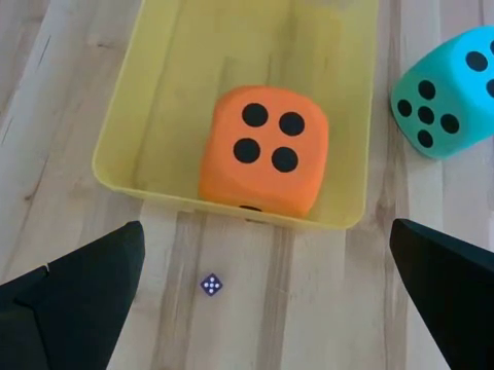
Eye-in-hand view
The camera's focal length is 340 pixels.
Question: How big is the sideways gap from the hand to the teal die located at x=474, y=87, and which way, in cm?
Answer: That's 16.1 cm right.

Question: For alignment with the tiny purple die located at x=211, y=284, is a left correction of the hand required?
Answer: yes

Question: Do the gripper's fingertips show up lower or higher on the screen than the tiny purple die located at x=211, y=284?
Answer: In the image, the gripper's fingertips appear higher than the tiny purple die located at x=211, y=284.

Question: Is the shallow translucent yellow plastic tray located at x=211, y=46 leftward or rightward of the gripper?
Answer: That's left.

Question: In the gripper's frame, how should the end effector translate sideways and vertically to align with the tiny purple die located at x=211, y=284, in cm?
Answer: Shift 3.6 cm left and 11.3 cm down.

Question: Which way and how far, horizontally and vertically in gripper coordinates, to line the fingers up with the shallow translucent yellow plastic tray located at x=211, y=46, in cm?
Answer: Shift 4.1 cm left and 6.7 cm up.

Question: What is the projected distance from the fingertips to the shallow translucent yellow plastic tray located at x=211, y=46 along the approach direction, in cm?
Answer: It's 25.8 cm.

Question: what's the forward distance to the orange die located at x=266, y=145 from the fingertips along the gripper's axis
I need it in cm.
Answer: About 11.7 cm.

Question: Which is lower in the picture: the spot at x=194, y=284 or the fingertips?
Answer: The spot at x=194, y=284 is lower in the picture.

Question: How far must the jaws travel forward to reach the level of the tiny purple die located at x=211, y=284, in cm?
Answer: Approximately 12.8 cm.

